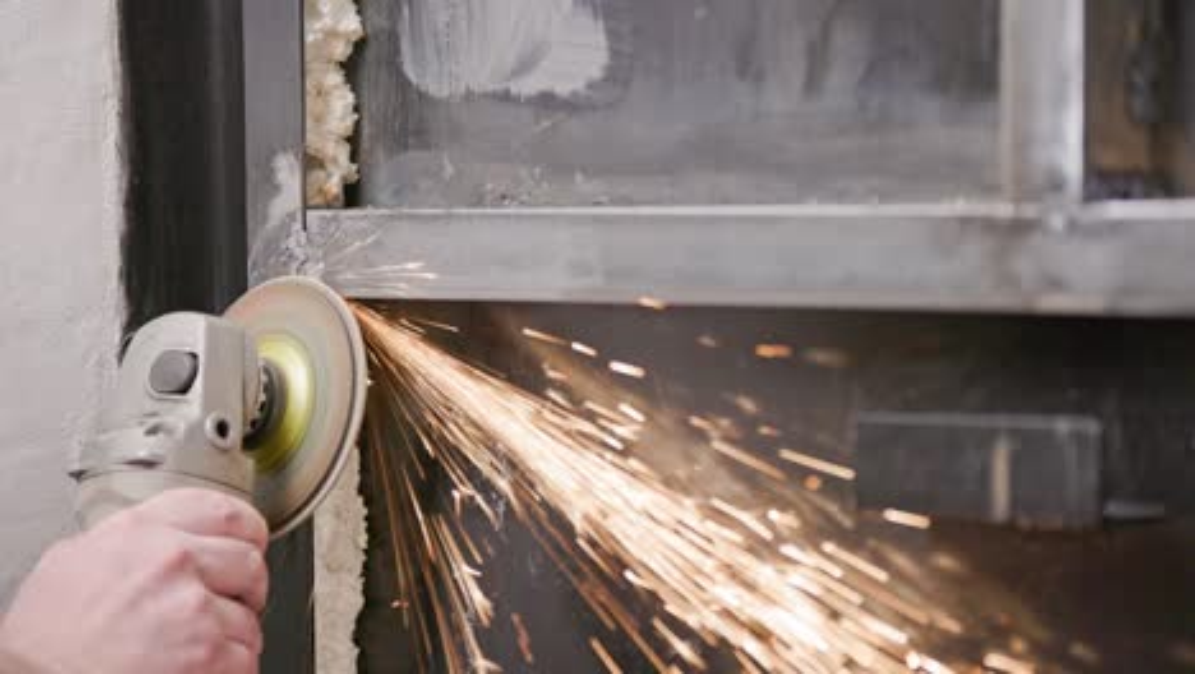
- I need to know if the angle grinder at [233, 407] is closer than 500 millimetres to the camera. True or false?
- False
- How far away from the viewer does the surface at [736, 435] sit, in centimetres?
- The surface at [736, 435] sits about 102.6 centimetres away.
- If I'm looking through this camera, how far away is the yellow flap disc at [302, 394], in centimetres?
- About 108.7 centimetres from the camera.
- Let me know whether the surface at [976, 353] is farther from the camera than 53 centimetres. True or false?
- True
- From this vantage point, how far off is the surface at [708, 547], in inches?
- 41.0 inches.
